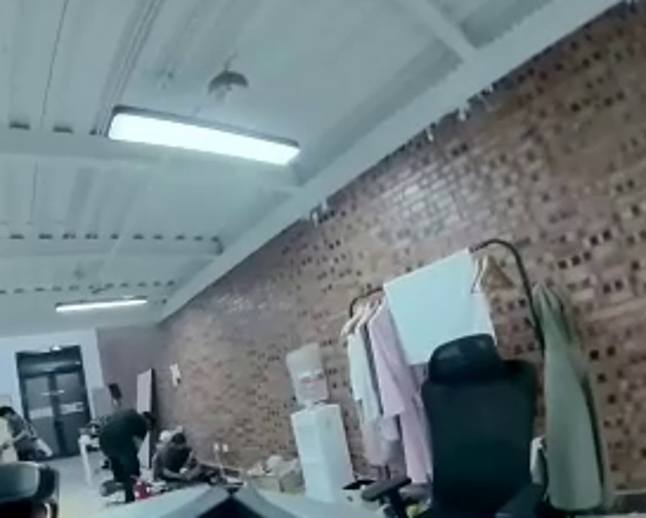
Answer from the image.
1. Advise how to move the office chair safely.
Hold it firmly by the backrest and roll it slowly, keeping it clear of the hanging clothes.
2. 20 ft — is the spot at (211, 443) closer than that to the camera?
Yes
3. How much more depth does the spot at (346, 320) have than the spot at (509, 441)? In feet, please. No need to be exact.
5
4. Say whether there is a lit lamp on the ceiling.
Yes, a long ceiling light is switched on.
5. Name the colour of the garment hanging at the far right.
Greyish green
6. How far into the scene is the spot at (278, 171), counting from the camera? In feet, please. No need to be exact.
10
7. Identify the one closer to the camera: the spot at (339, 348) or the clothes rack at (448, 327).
clothes rack at (448, 327)
